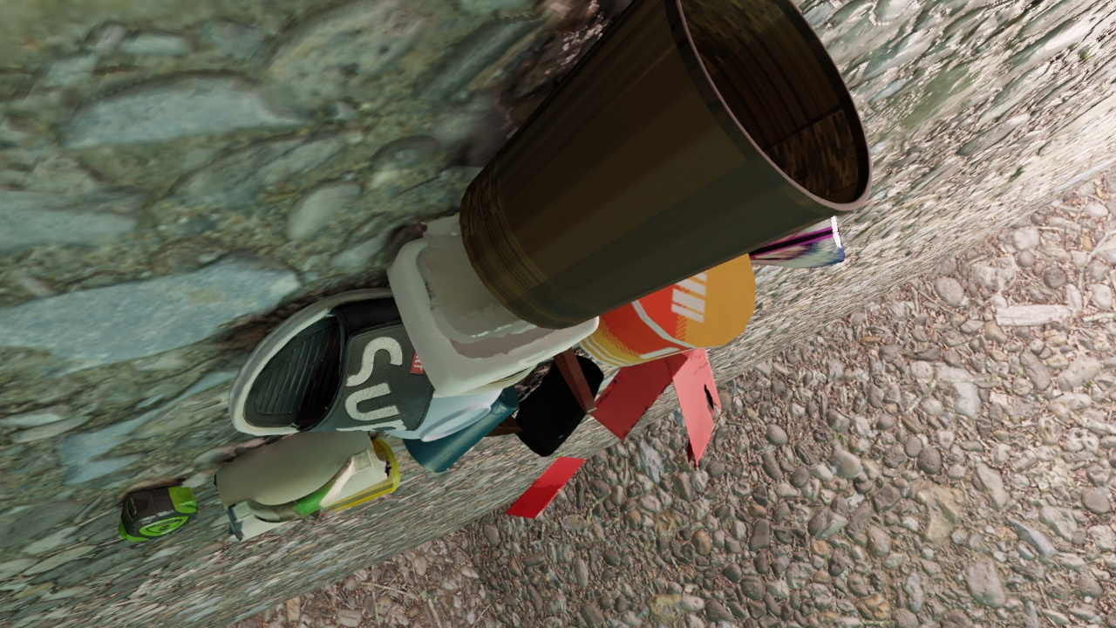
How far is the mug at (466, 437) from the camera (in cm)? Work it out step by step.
Endpoints: (409, 454), (518, 398)
Actual span ≈ 13.7 cm
Apparent span = √((518 − 409)² + (454 − 398)²) = 123 px
Focal length ≈ 800 px
Depth = focal length × actual span / apparent span = 800 × 13.7 / 123 = 89.1 cm
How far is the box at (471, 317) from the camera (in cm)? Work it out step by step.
Endpoints: (432, 220), (520, 372)
Actual span ≈ 10.4 cm
Apparent span = √((520 − 432)² + (372 − 220)²) = 176 px
Depth = focal length × actual span / apparent span = 800 × 10.4 / 176 = 47.3 cm
